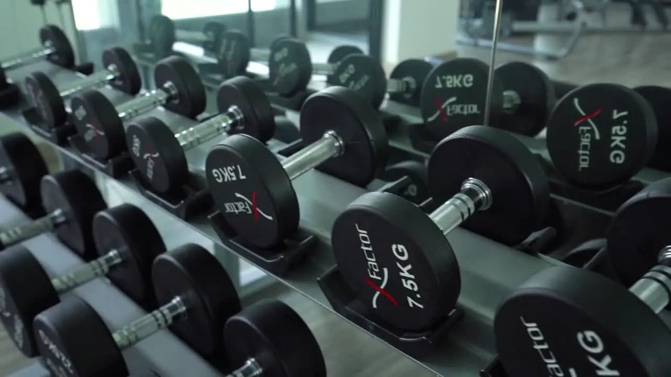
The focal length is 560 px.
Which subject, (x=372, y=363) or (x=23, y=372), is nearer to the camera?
(x=23, y=372)

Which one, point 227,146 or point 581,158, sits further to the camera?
point 581,158

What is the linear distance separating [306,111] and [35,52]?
132cm

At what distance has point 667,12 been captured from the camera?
5.11 meters

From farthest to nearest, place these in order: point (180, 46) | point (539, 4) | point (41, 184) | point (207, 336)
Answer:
point (539, 4) > point (180, 46) > point (41, 184) > point (207, 336)

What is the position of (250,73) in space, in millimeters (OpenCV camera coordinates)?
(-279, -378, 1844)

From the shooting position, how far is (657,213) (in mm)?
690

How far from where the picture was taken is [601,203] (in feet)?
3.43

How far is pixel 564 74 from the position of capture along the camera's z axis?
349cm

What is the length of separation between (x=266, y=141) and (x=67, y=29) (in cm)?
161

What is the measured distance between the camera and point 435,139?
50.3 inches

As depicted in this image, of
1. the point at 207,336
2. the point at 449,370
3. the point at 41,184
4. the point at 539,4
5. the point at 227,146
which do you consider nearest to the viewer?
the point at 449,370

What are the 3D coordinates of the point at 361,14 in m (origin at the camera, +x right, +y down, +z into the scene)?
(0.19, -1.27, 4.11)

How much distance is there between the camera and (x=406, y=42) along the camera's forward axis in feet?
11.5

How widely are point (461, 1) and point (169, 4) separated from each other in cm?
342

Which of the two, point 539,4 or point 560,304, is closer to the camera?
point 560,304

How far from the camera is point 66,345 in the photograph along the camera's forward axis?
0.86m

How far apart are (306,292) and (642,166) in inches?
25.2

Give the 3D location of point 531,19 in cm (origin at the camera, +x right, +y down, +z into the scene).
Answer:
(168, -145, 483)

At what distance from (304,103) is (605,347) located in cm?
67

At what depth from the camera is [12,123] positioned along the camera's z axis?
92.4 inches

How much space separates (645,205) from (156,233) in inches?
34.7

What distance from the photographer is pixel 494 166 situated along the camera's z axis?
2.53 ft
